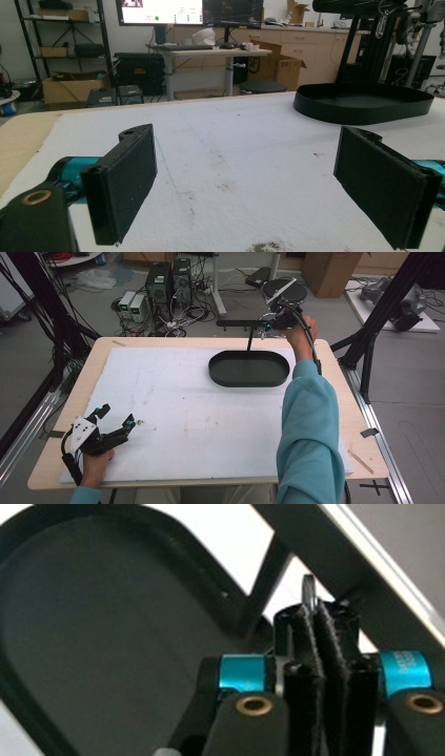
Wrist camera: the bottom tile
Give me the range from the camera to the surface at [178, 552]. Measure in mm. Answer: Maybe 314 mm.
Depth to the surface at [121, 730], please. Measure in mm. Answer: About 276 mm from the camera.
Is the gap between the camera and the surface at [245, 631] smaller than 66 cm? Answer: yes
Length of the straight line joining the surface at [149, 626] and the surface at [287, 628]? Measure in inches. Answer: I'd say 8.3 in.
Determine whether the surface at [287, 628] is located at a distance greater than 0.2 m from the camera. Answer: no
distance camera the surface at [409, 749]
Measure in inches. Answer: I'd estimate 2.3 in.
